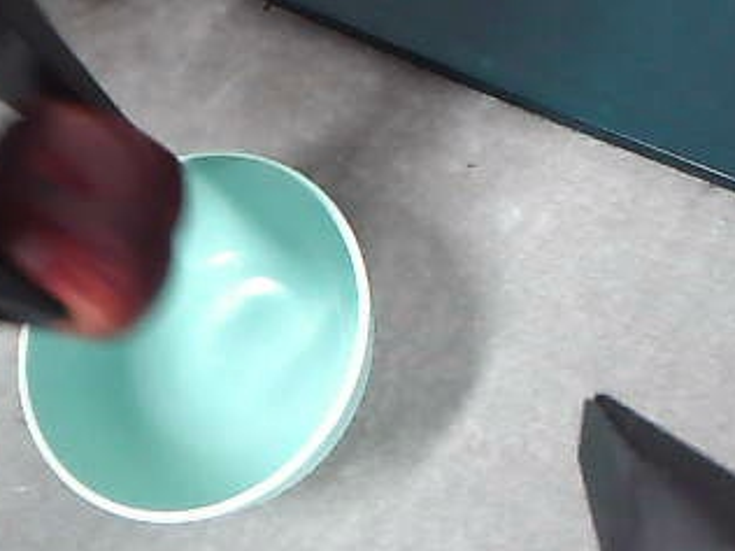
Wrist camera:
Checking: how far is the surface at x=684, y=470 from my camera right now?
About 105 millimetres from the camera.
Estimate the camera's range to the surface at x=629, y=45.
Estimated at 375 millimetres.
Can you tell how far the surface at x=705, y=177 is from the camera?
Depth: 354 millimetres.
